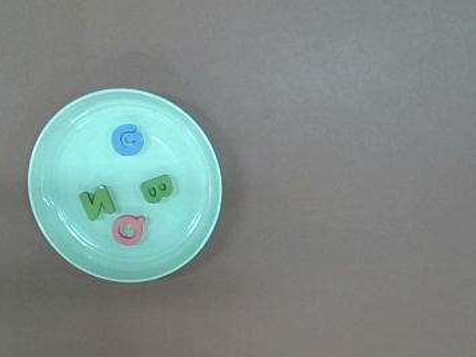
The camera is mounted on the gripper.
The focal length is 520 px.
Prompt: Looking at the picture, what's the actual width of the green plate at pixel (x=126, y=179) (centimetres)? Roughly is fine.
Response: About 20 centimetres, judging by the image.

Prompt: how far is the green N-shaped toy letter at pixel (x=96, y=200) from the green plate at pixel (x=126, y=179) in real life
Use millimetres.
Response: Best guess: 38 millimetres.

